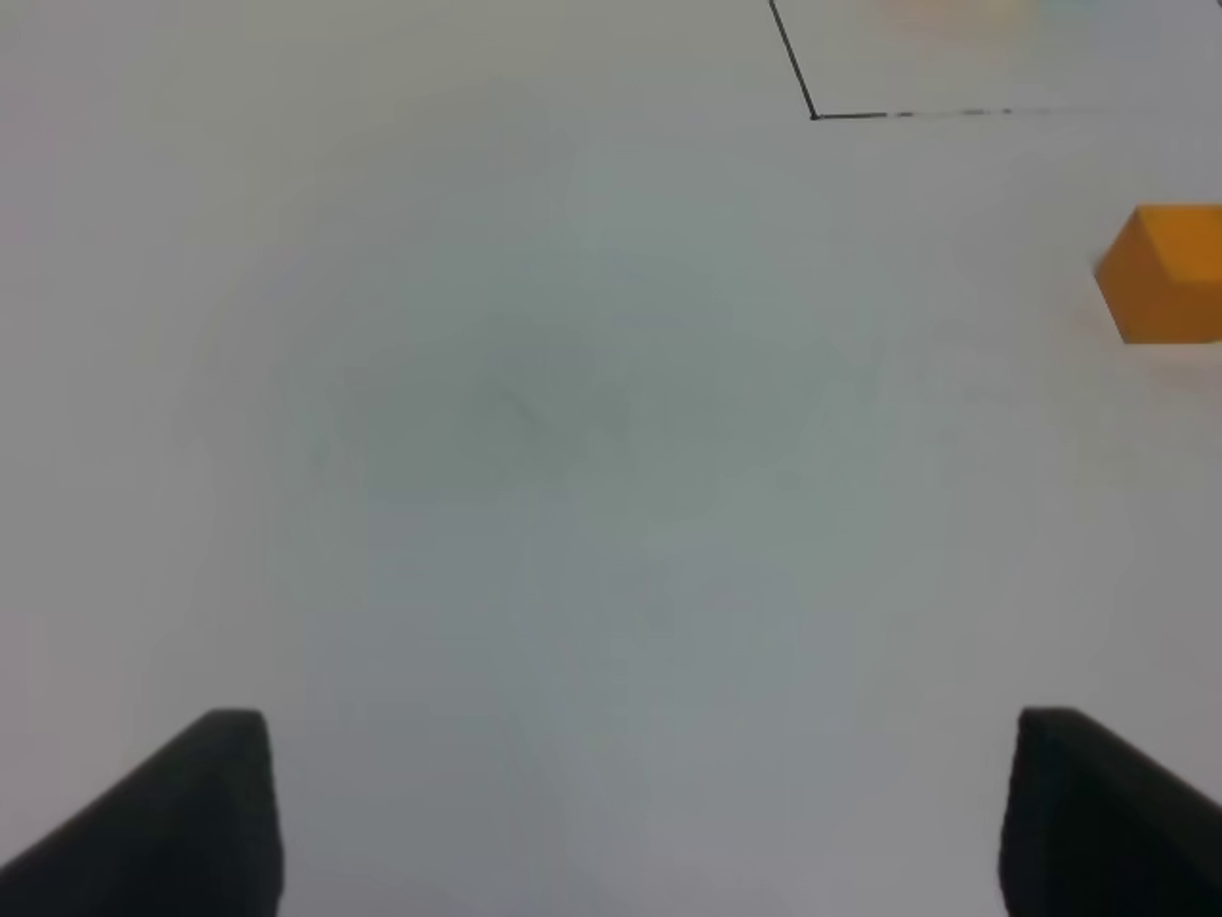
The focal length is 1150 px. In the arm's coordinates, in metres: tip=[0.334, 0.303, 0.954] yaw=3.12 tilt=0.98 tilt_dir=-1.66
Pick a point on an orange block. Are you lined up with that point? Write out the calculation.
Orange block: pixel (1163, 274)
Where the gripper would land if lowered straight down: below the image
Gap right in the image ≈ 0.220 m
Gap up in the image ≈ 0.252 m
Image right, in the arm's axes = (cos(yaw), sin(yaw)) = (cos(3.12), sin(3.12)) = (-1.000, 0.022)
Image up, in the arm's axes = (-sin(yaw), cos(yaw)) = (-0.022, -1.000)
Move = gap right × image right + gap up × image up = 0.220 × (-1.000, 0.022) + 0.252 × (-0.022, -1.000) = (-0.226, -0.247) m
New position = tip + move = (0.334, 0.303) + (-0.226, -0.247) = (0.108, 0.056) m
Distance to move = √((-0.226)² + (-0.247)²) = 0.335 m
Lined up (within 0.02 m)? 0.335 ≥ 0.02, so no
